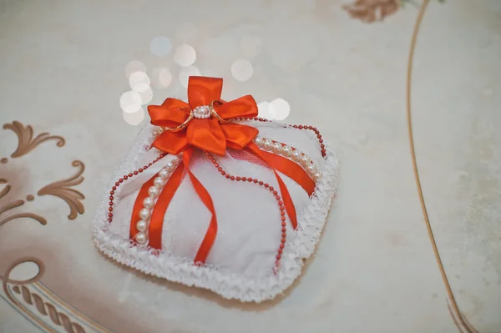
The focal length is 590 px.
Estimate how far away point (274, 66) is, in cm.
59.1
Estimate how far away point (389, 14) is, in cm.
63.0
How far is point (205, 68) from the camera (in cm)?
59.1
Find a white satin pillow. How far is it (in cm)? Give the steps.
Pixel: (235, 219)
Edge pixels: (94, 231), (328, 209)
Size in pixels = sqrt((328 - 94)^2 + (231 - 209)^2) = 235 px
Actual size: about 16.7 cm
Depth = focal length * actual size / size in pixels = 590 * 16.7 / 235 = 41.9 cm
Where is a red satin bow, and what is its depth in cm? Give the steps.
Pixel: (210, 143)
Edge pixels: (150, 245), (247, 95)
Size in pixels = sqrt((247 - 150)^2 + (245 - 95)^2) = 179 px
Actual size: about 13.4 cm
Depth = focal length * actual size / size in pixels = 590 * 13.4 / 179 = 44.2 cm
